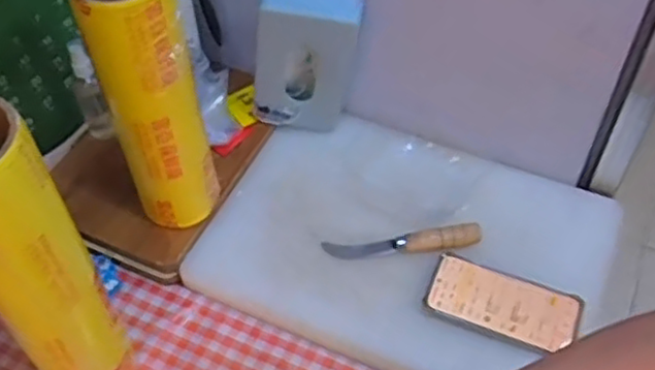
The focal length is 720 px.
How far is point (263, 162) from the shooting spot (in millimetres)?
883

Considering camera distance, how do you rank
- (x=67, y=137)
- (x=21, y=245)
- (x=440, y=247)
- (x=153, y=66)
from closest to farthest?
(x=21, y=245) → (x=153, y=66) → (x=440, y=247) → (x=67, y=137)

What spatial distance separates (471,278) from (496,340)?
7.0cm

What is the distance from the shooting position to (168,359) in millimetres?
759

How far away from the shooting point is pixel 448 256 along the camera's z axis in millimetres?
776

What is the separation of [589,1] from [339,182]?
1.060 feet

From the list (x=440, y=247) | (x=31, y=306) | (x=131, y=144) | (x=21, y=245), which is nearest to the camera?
(x=21, y=245)

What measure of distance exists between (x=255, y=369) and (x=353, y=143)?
0.960ft

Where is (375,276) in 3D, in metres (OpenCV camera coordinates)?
(0.052, 0.098, 0.770)

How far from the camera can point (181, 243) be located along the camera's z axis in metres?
0.819

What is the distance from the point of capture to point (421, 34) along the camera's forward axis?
0.840 meters

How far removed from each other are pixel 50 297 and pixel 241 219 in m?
0.295

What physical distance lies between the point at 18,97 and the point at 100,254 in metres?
0.198

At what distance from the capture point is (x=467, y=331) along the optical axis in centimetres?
73.8

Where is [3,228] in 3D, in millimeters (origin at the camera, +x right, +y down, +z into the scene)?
(-227, 31, 500)

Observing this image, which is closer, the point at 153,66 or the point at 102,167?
the point at 153,66

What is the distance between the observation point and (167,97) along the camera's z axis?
2.199 feet

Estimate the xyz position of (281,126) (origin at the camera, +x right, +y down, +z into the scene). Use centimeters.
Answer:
(-5.9, -7.4, 91.4)

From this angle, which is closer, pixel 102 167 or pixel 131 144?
pixel 131 144

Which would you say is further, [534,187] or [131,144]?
[534,187]

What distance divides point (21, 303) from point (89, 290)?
0.065m

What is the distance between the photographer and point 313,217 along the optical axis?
82.8cm

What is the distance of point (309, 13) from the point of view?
755mm
